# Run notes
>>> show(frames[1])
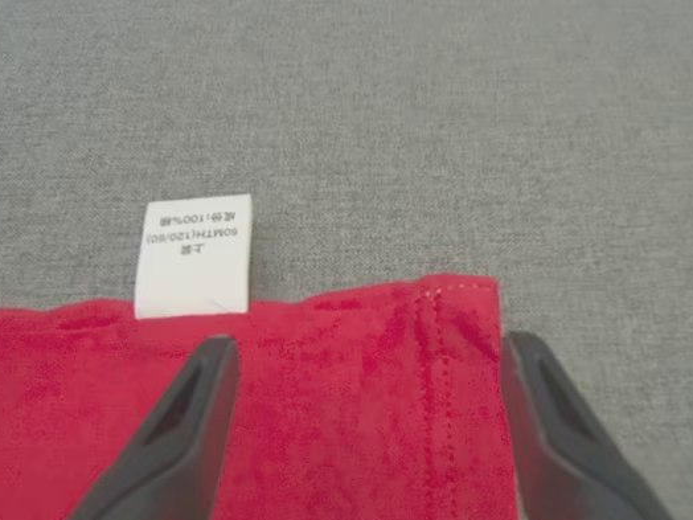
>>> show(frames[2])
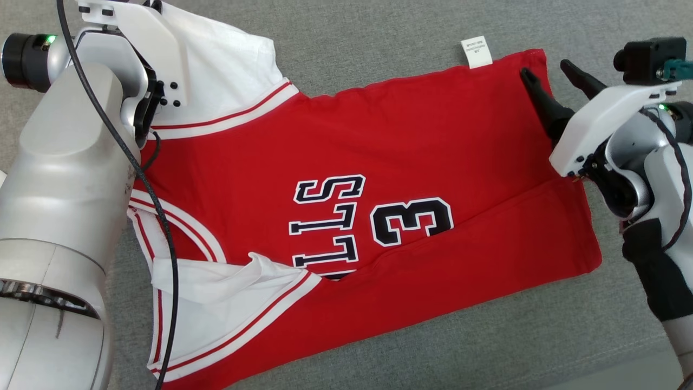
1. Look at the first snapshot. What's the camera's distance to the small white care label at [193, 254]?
14.8 centimetres.
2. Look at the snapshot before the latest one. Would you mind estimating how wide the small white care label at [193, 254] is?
2.5 centimetres.
